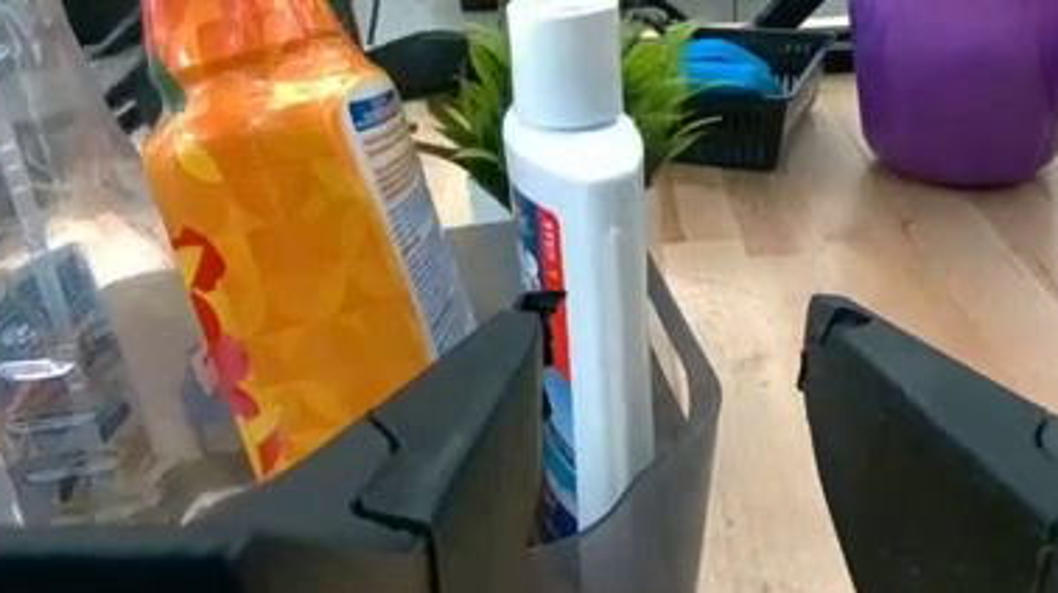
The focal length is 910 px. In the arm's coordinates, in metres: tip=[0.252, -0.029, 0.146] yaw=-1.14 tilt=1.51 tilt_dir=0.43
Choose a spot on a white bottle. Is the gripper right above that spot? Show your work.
White bottle: pixel (572, 135)
Where the gripper would land: below the picture
Gap right in the picture ~ -0.016 m
Gap up in the picture ~ 0.106 m
Picture right, in the arm's axes = (cos(yaw), sin(yaw)) = (cos(-1.14), sin(-1.14)) = (0.418, -0.909)
Picture up, in the arm's axes = (-sin(yaw), cos(yaw)) = (0.909, 0.418)
Move = gap right * picture right + gap up * picture up = -0.016 * (0.418, -0.909) + 0.106 * (0.909, 0.418) = (0.090, 0.059) m
Goal = tip + move = (0.252, -0.029) + (0.090, 0.059) = (0.342, 0.030) m
Length of the move = sqrt(0.090**2 + 0.059**2) = 0.108 m
Lined up (within 0.02 m)? 0.108 >= 0.02, so no
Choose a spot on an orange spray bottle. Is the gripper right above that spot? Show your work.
Orange spray bottle: pixel (292, 197)
Where the gripper would land: below the picture
Gap right in the picture ~ -0.084 m
Gap up in the picture ~ 0.102 m
Picture right, in the arm's axes = (cos(yaw), sin(yaw)) = (cos(-1.14), sin(-1.14)) = (0.418, -0.909)
Picture up, in the arm's axes = (-sin(yaw), cos(yaw)) = (0.909, 0.418)
Move = gap right * picture right + gap up * picture up = -0.084 * (0.418, -0.909) + 0.102 * (0.909, 0.418) = (0.058, 0.119) m
Goal = tip + move = (0.252, -0.029) + (0.058, 0.119) = (0.310, 0.090) m
Length of the move = sqrt(0.058**2 + 0.119**2) = 0.132 m
Lined up (within 0.02 m)? 0.132 >= 0.02, so no
